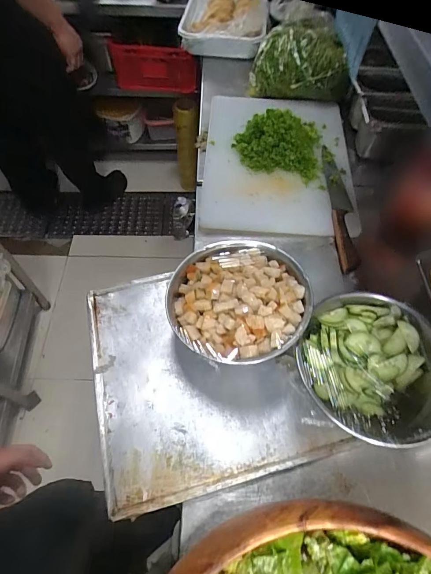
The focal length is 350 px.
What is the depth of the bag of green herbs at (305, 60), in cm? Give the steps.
Edges: (249, 75), (349, 75)
Actual span ~ 23.2 cm
Span in pixels = 349 - 249 = 100 px
Distance = focal length * actual span / span in pixels = 350 * 23.2 / 100 = 81.2 cm
